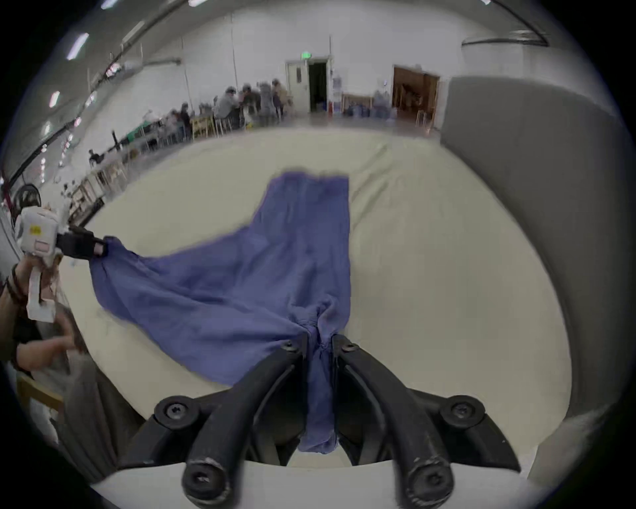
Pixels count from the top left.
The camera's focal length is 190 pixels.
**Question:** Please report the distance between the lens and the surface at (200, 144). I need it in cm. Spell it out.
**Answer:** one hundred four centimetres

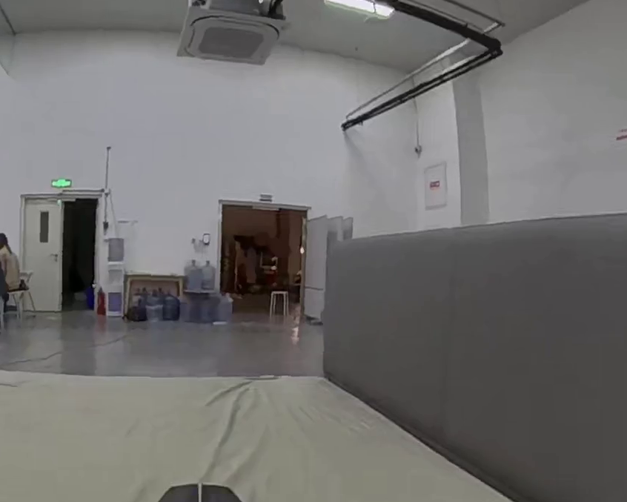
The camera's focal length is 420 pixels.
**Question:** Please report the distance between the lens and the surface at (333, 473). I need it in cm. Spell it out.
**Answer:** seventy-six centimetres

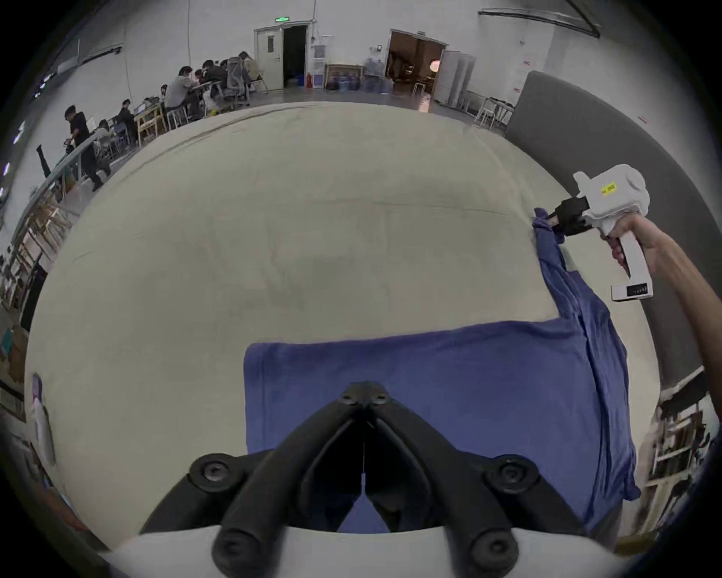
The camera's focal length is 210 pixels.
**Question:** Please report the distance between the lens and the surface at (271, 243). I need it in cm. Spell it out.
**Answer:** twenty-three centimetres

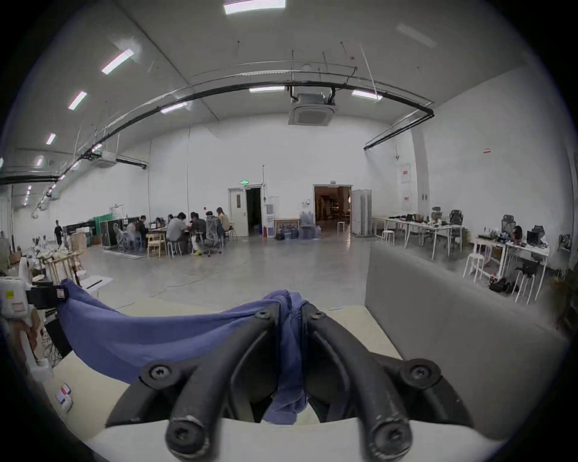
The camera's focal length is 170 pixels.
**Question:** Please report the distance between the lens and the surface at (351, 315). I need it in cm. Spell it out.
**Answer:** one hundred three centimetres

